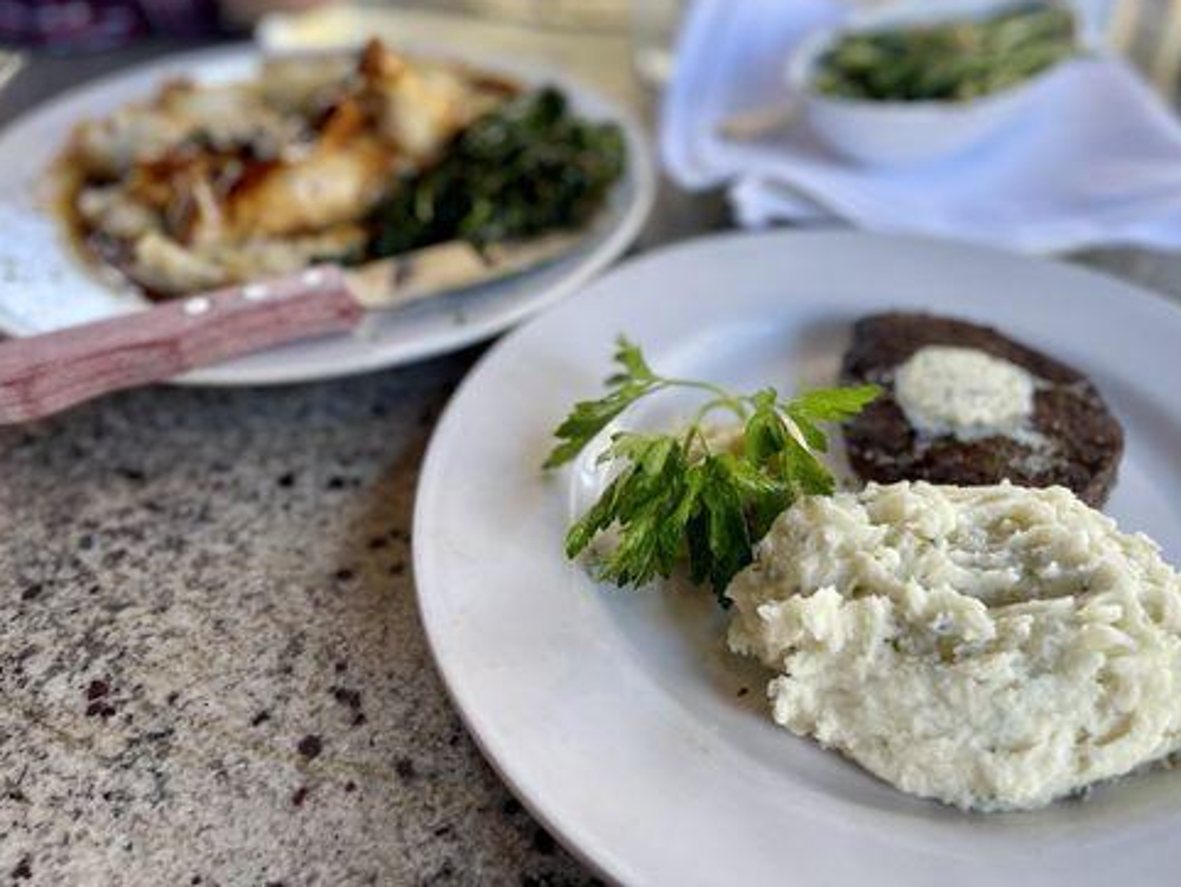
Q: Can I get the width of the parsley sprig seen at column 697, row 474 in millimeters?
A: Approx. 83 millimetres
Q: Based on this photo, what's the distance between the cooked spinach seen at column 505, row 180 and the garlic mashed potatoes seen at column 988, row 640 in millimeters?
A: Approx. 308 millimetres
Q: What's your best estimate of how long the grilled steak seen at column 978, row 459 is in millimeters?
A: Approx. 100 millimetres
